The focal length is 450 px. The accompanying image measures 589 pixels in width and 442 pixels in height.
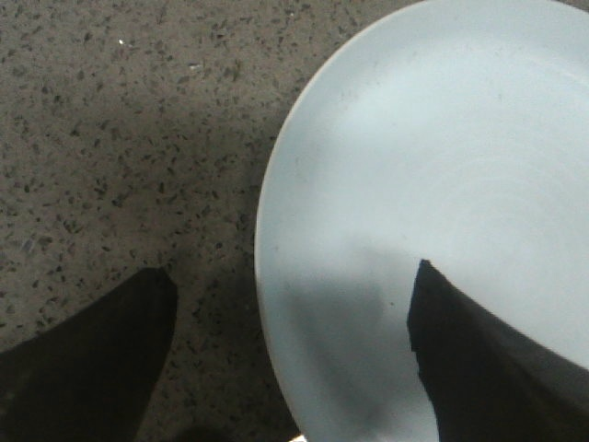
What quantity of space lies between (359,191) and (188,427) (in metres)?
0.093

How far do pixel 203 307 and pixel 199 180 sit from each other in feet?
0.136

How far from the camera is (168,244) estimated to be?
146 millimetres

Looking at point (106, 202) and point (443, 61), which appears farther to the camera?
point (443, 61)

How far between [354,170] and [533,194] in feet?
0.231

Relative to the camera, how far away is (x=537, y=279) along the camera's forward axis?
0.541 ft

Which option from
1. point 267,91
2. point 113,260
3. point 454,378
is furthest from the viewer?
point 267,91

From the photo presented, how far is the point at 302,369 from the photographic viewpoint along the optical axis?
133mm

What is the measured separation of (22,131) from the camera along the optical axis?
14.6cm

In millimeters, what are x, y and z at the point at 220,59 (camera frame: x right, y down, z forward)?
(-27, -51, 163)

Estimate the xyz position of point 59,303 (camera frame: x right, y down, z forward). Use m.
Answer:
(-0.071, 0.031, 0.137)

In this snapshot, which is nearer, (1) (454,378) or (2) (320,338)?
(1) (454,378)

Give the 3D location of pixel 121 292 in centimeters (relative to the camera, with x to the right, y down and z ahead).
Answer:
(-3.7, 2.0, 9.7)

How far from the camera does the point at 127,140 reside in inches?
5.94

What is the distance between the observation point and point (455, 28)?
0.538 ft

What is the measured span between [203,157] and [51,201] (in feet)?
0.160

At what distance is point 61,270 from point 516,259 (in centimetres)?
15.4

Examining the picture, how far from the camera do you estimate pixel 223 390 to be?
0.457 feet

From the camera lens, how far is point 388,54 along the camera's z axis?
15.7 centimetres

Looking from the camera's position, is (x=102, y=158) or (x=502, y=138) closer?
(x=102, y=158)

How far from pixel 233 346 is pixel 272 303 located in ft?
0.074

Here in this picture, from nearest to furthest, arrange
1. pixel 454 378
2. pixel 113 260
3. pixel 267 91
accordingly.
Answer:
1. pixel 454 378
2. pixel 113 260
3. pixel 267 91

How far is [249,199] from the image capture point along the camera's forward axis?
0.154 meters
